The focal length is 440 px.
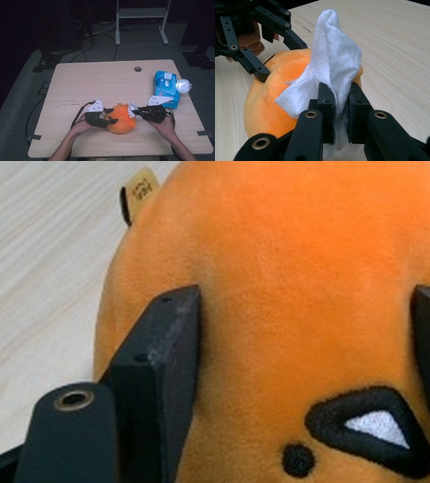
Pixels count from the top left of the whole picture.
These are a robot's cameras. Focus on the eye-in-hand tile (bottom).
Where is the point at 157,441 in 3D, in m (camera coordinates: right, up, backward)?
(-0.009, -0.018, -0.071)

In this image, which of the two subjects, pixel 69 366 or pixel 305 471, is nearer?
pixel 305 471

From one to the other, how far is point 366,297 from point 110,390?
0.051 m

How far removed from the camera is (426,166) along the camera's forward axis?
0.323ft

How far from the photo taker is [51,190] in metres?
0.267

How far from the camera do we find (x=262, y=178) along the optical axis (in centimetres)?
9.3

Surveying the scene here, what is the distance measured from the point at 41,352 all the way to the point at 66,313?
2.2 cm

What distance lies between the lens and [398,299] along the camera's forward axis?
0.087 metres

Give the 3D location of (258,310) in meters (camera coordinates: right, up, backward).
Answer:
(0.009, 0.002, -0.087)

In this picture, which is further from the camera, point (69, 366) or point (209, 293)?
point (69, 366)

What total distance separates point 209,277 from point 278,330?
1.9 cm

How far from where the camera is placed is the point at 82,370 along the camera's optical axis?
187 mm

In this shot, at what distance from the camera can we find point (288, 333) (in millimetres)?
86

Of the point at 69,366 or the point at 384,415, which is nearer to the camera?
the point at 384,415

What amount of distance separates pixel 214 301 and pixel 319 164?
0.038m

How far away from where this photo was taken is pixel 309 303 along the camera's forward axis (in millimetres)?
86

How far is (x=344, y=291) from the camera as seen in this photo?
8.6 centimetres
